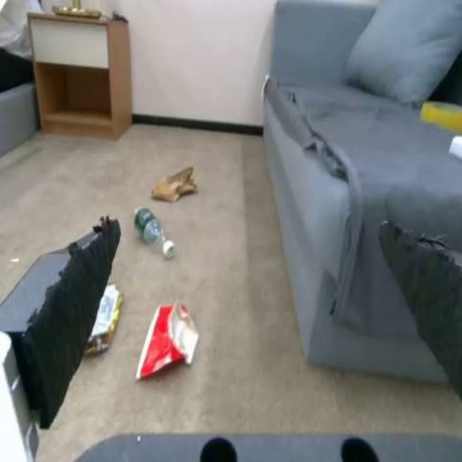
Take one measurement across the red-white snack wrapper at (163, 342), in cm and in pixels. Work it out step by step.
Physical span ≈ 9.8 cm
Edges: (146, 337), (194, 351)
Span in the image = √((194 - 146)² + (351 - 337)²) = 50 px
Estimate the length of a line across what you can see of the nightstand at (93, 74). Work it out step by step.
Physical span ≈ 48.1 cm
Edges: (35, 77), (129, 73)
Span in the image = √((129 - 35)² + (77 - 73)²) = 94 px
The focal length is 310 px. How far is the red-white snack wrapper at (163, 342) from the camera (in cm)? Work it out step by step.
Distance = focal length · physical span / span in the image = 310 · 9.8 / 50 = 60.8 cm
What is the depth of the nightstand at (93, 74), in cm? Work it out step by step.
Distance = focal length · physical span / span in the image = 310 · 48.1 / 94 = 158.6 cm
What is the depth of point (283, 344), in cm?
68.0
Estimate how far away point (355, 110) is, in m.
0.925
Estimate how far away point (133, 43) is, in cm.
182.8
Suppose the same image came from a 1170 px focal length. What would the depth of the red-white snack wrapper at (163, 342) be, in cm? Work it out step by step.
Distance = focal length · physical span / span in the image = 1170 · 9.8 / 50 = 229.3 cm
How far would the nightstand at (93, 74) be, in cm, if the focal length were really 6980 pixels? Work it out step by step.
Distance = focal length · physical span / span in the image = 6980 · 48.1 / 94 = 3571.7 cm
